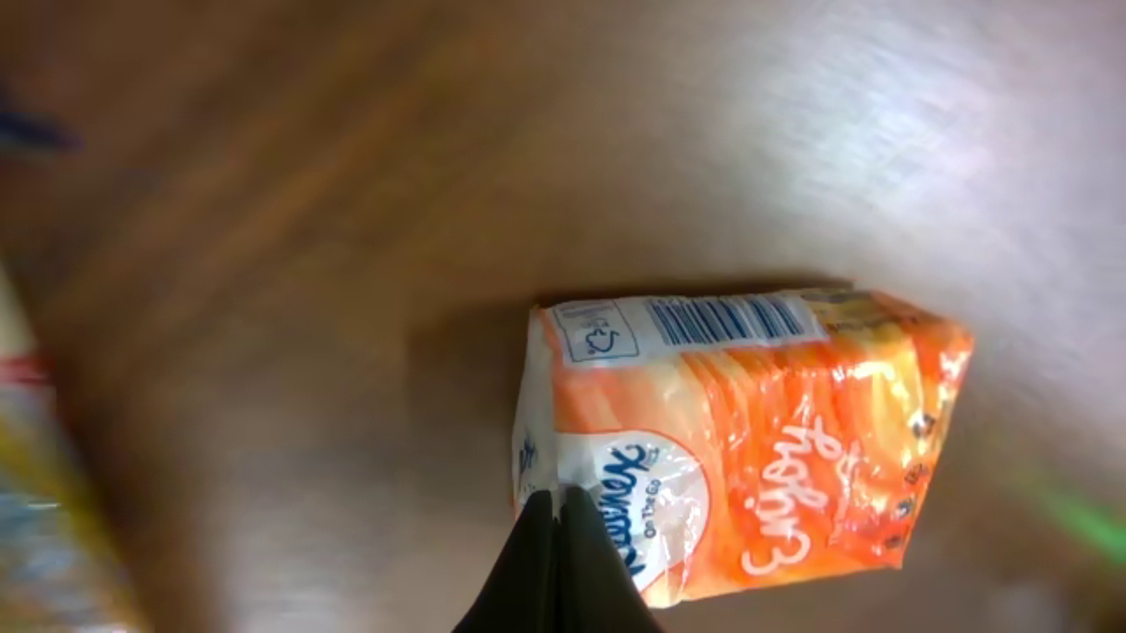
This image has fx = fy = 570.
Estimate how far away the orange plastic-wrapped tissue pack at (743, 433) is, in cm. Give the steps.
Actual size ≈ 5.3 cm
Edge pixels: (737, 295), (750, 588)
Apparent size = √((750 − 737)² + (588 − 295)²) = 293 px
Depth = focal length × actual size / apparent size = 570 × 5.3 / 293 = 10.3 cm
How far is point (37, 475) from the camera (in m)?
0.09
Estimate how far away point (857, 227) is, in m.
0.11
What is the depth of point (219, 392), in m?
0.10
